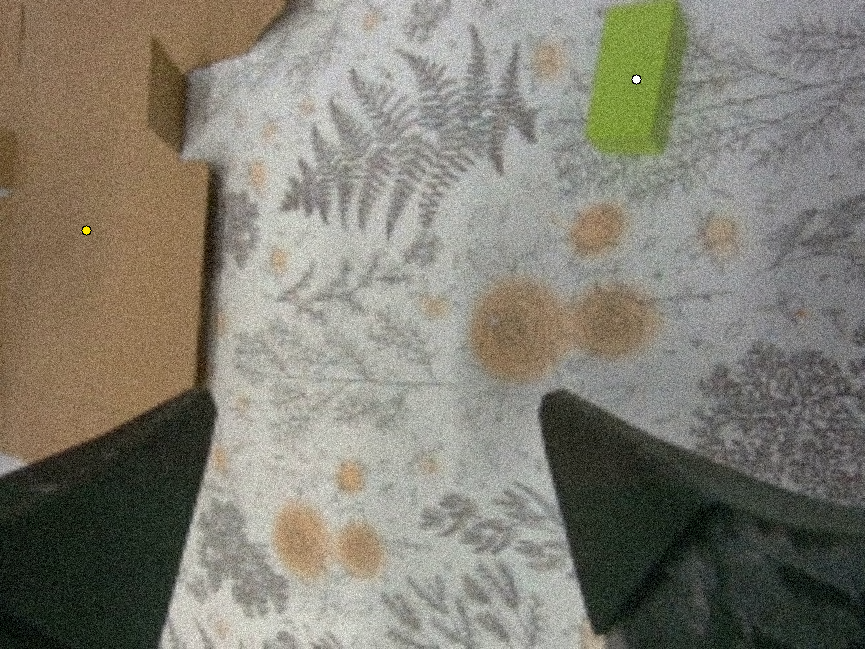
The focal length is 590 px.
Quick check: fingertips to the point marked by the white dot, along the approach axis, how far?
128 millimeters

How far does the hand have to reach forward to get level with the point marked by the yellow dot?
283 millimeters

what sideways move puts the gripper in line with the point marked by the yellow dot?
left 238 millimeters

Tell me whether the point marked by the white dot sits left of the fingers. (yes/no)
no

